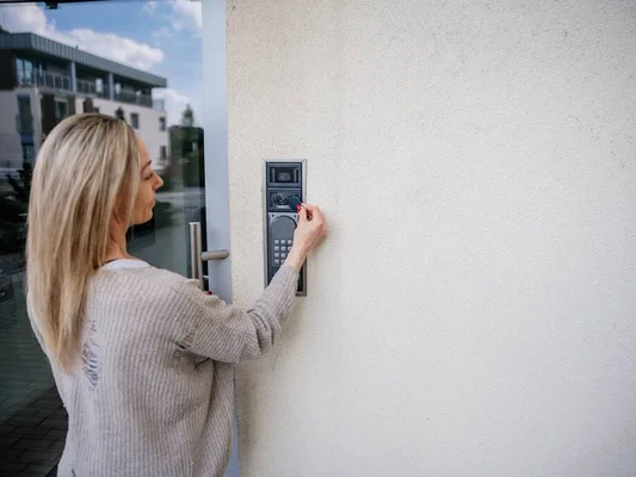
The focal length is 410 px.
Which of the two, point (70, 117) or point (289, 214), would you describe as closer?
point (70, 117)

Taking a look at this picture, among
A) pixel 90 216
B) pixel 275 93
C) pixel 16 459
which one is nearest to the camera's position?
pixel 90 216

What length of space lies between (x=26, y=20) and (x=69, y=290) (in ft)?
7.53

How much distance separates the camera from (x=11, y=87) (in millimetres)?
2459

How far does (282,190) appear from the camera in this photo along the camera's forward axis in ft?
4.33

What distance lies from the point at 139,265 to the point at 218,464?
1.93ft

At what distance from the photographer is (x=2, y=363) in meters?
2.81

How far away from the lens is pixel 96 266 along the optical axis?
0.93m

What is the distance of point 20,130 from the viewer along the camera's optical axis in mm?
2365

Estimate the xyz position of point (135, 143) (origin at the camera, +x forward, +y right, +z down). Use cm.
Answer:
(94, -42, -22)

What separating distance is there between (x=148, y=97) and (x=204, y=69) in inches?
34.8

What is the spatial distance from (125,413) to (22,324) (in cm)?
235

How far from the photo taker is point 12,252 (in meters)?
2.28

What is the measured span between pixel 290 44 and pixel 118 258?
803 mm

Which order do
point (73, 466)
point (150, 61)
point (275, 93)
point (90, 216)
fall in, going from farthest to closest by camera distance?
point (150, 61), point (275, 93), point (73, 466), point (90, 216)

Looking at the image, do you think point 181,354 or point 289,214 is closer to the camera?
point 181,354

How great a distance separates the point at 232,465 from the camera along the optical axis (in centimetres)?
152

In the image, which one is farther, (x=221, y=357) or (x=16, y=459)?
(x=16, y=459)

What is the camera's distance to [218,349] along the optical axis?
3.23ft

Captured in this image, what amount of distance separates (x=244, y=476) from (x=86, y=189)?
1.21 m

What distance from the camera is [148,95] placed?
207 cm

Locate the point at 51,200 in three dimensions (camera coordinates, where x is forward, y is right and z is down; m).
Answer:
(0.87, -0.56, -0.08)

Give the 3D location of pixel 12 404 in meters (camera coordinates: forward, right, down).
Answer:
(2.78, -2.04, 1.11)
